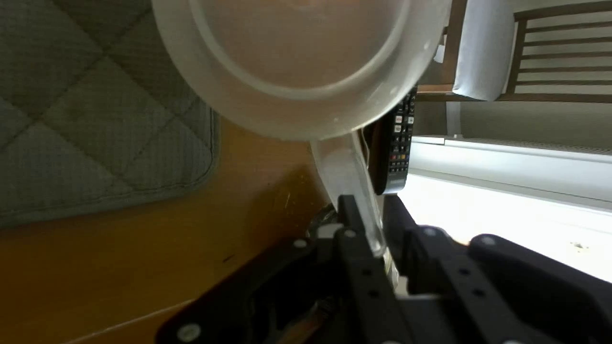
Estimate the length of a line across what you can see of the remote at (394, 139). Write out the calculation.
True size ≈ 4.0 cm
Edge pixels: (376, 137), (410, 142)
Size in pixels = √((410 - 376)² + (142 - 137)²) = 34 px
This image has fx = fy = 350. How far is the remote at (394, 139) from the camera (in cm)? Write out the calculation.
Distance = focal length · true size / size in pixels = 350 · 4.0 / 34 = 41.2 cm
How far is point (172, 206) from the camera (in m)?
0.258
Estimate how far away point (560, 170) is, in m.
1.215
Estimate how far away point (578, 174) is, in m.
1.168
